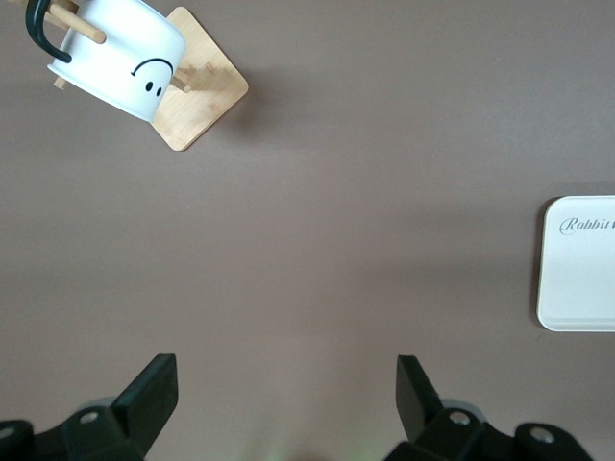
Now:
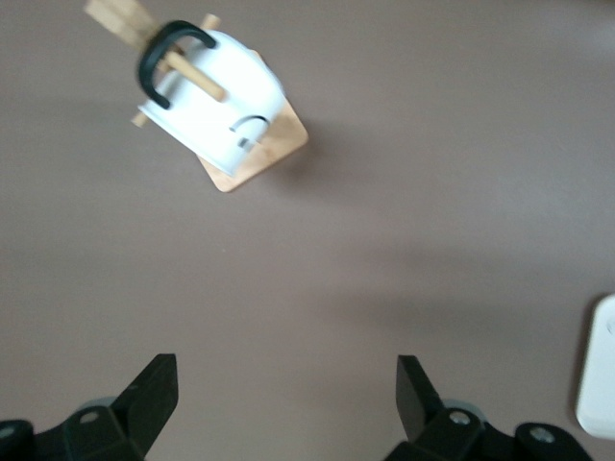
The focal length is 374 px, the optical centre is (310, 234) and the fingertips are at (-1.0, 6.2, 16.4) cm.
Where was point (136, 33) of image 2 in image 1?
out of view
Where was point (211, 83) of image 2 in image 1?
[89, 27]
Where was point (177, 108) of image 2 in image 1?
[77, 60]
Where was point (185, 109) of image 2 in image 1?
[86, 61]
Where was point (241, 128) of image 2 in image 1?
[141, 72]
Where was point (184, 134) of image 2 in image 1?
[95, 87]
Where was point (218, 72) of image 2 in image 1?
[108, 19]
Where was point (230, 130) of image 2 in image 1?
[131, 74]
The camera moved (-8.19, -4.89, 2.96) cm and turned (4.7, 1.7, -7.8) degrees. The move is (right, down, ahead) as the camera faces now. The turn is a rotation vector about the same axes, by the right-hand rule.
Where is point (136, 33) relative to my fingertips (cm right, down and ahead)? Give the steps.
Match in image 1: out of view, so can't triangulate
Estimated depth ≈ 25.0 cm
Right of the camera ≈ -11.8 cm
Down from the camera ≈ -13.7 cm
From the fingertips = (right, down, depth) - fingertips = (-11.8, -13.7, 25.0) - (-1.0, 6.2, 16.4) = (-10.8, -19.9, 8.6) cm
Would the fingertips close on that exact spot? no
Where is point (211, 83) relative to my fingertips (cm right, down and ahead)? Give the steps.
Match in image 1: (89, 27)
Lens distortion: small
Without the rotation = (89, 27) rotated by (-4.7, -1.7, 7.8) degrees = (111, 35)
Parallax in x = 111 - 211 = -100 px
Pixels from centre = 111 - 310 = -199 px
Depth = (focal length * move right - pixels from centre * move ahead) / parallax = (374 * (-8.19) - (-199) * 2.96) / (-100) = (-3063.06 - (-589.04)) / (-100) = -2474.02 / (-100) = 24.7 cm
Right of the camera = (x - centre x) * depth / focal length = (211 - 310) * 24.7 / 374 = -6.5 cm
Down from the camera = (y - centre y) * depth / focal length = (83 - 234) * 24.7 / 374 = -10.0 cm
From the fingertips = (right, down, depth) - fingertips = (-6.5, -10.0, 24.7) - (-1.0, 6.2, 16.4) = (-5.5, -16.2, 8.3) cm
Would the fingertips close on that exact spot? no
